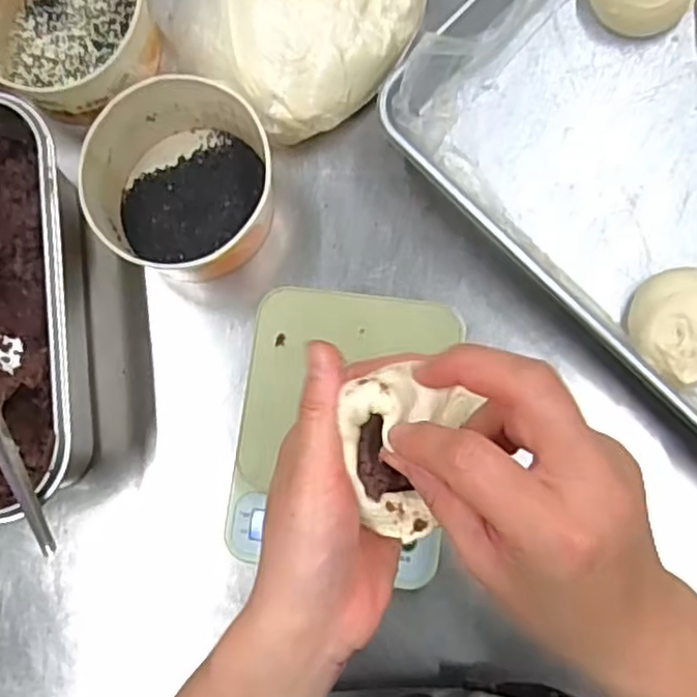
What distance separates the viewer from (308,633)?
0.276 m

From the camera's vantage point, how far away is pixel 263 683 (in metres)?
0.275

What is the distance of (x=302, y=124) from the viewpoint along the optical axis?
0.503m

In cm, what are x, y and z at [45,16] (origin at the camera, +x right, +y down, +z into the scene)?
(-22.9, -24.7, 52.3)

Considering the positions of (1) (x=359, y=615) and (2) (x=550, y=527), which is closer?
(2) (x=550, y=527)

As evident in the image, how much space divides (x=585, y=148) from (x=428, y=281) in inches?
5.79

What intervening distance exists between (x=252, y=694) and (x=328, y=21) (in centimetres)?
41.7

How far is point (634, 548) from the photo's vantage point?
0.243 meters

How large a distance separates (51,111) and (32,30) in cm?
5.6

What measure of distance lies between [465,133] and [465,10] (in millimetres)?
81

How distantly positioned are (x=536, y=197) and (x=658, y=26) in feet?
0.473

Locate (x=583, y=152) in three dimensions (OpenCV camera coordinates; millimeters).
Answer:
(167, -139, 531)

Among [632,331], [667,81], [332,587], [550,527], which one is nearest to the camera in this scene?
[550,527]

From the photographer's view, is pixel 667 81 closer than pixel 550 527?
No

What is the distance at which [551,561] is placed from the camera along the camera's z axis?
0.751 feet

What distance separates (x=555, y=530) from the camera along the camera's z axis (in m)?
0.226

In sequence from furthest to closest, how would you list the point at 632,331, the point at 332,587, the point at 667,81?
the point at 667,81 → the point at 632,331 → the point at 332,587

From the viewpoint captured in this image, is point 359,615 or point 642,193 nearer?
point 359,615

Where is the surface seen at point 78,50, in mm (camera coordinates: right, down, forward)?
(-210, -229, 541)

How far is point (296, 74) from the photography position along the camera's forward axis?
19.38 inches

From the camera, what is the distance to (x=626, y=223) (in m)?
0.528

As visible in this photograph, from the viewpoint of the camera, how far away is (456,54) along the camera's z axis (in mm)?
513

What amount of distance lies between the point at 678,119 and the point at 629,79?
4.6 centimetres
